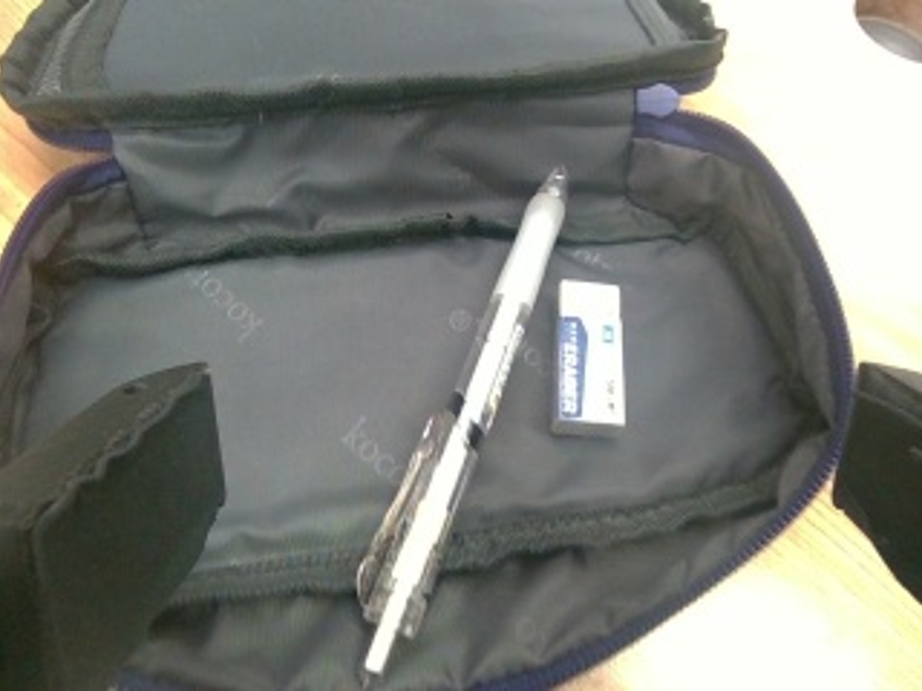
Judging by the image, how wide do you think the white eraser near (589, 358) is? Answer in centimetres. Answer in JSON.
Answer:
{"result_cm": 1.6}
what is distance of the white eraser near (589, 358) to the camera
Answer in centimetres. Answer in JSON.
Answer:
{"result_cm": 16.6}
